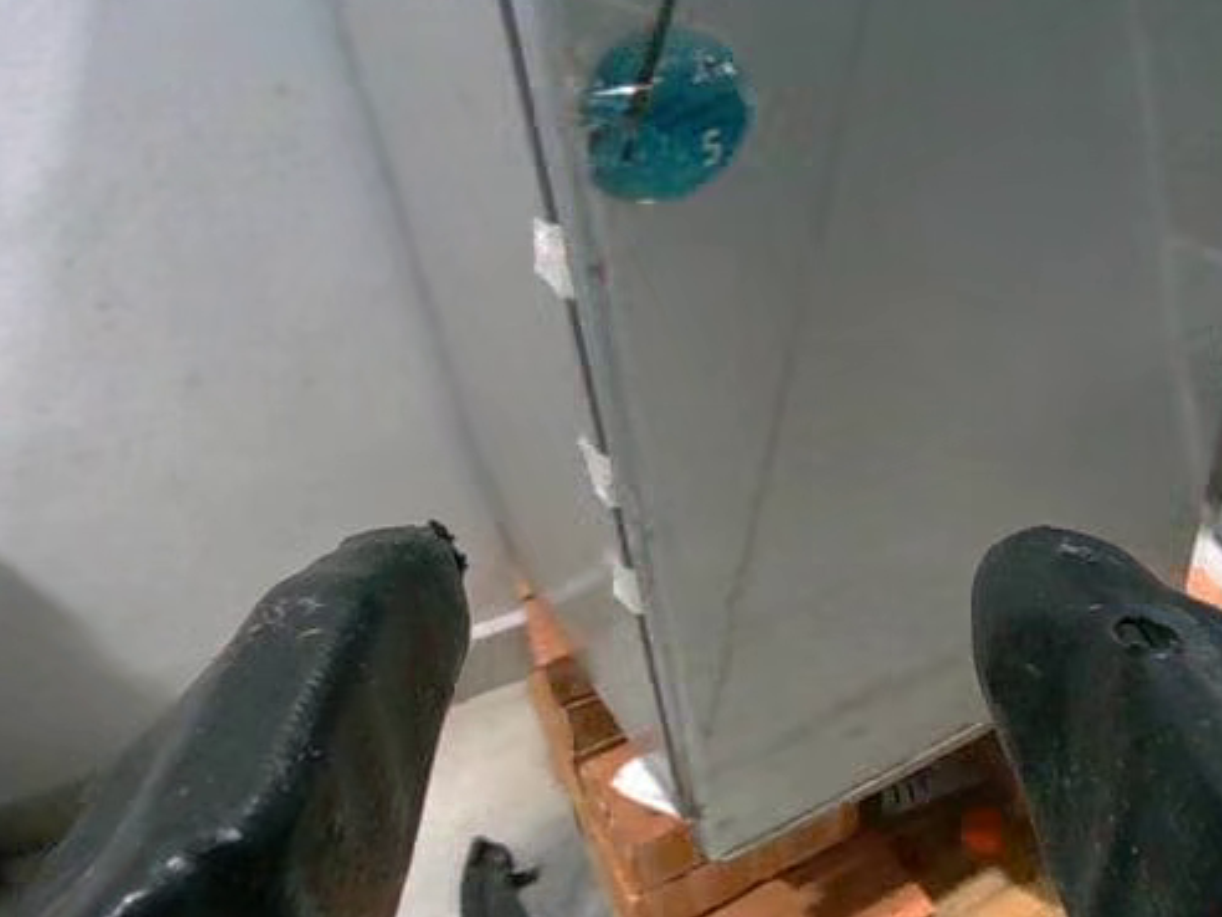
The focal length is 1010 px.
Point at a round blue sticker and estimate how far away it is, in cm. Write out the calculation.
Position in the image: (669, 113)
Endpoints: (658, 60), (679, 198)
Span in the image = sqrt((679 - 658)^2 + (198 - 60)^2) = 140 px
Actual span ≈ 5.4 cm
Distance from the camera = focal length * actual span / span in the image = 1010 * 5.4 / 140 = 39.0 cm
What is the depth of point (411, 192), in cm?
76.6
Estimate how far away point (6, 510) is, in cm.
86.1
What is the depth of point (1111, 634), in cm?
7.6
